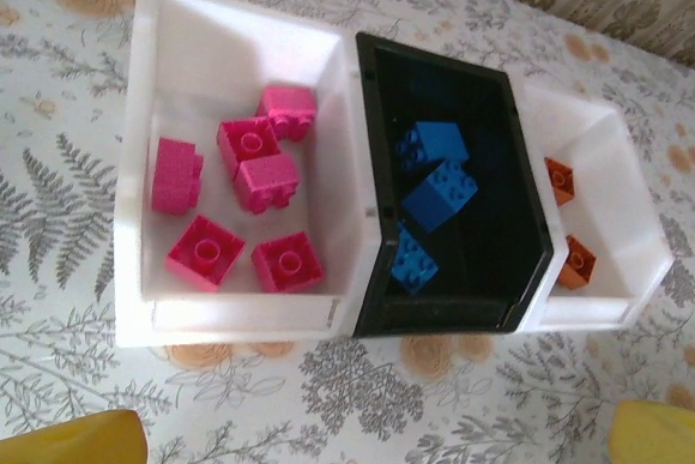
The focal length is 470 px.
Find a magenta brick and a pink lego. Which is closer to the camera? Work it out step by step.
Magenta brick: pixel (247, 138), depth ~ 28.9 cm
Pink lego: pixel (207, 251), depth ~ 25.8 cm
Comparison: 25.8 < 28.9
Closer: pink lego
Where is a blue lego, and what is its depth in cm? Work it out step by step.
Location: (443, 192)
Edge pixels: (416, 219), (465, 173)
Size in pixels = sqrt((465 - 416)**2 + (219 - 173)**2) = 67 px
Physical size ~ 4.8 cm
Distance from the camera = focal length * physical size / size in pixels = 470 * 4.8 / 67 = 33.7 cm
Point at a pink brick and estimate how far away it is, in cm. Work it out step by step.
Location: (289, 107)
Edge pixels: (257, 111), (315, 114)
Size in pixels = sqrt((315 - 257)**2 + (114 - 111)**2) = 58 px
Physical size ~ 3.9 cm
Distance from the camera = focal length * physical size / size in pixels = 470 * 3.9 / 58 = 31.6 cm
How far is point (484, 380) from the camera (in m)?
0.331
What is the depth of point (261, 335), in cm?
24.4
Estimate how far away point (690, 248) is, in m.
0.500
